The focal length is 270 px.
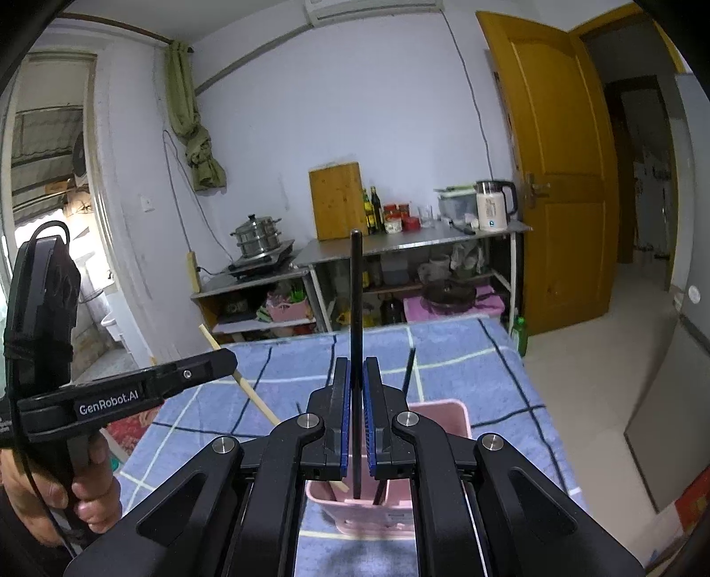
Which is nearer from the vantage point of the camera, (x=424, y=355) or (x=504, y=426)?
(x=504, y=426)

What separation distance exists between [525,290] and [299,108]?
5.600ft

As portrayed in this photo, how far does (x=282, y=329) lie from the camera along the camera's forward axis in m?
1.473

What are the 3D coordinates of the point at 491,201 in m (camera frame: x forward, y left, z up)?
(1.066, -0.626, 0.438)

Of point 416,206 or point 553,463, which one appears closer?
point 553,463

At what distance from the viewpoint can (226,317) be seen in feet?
5.027

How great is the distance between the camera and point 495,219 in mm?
1097

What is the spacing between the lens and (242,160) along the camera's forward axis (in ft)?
4.919

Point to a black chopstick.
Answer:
[355,289]

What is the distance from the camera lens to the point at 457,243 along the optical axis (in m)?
1.447

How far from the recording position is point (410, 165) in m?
1.439

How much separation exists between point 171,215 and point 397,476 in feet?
5.386

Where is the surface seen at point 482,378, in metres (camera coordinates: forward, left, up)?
(0.412, -0.220, -0.135)

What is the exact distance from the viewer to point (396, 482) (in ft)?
0.720

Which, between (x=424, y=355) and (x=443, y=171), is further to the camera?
(x=443, y=171)

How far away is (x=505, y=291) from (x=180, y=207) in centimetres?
191.8

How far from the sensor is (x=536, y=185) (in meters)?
1.065

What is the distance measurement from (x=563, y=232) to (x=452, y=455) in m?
1.633
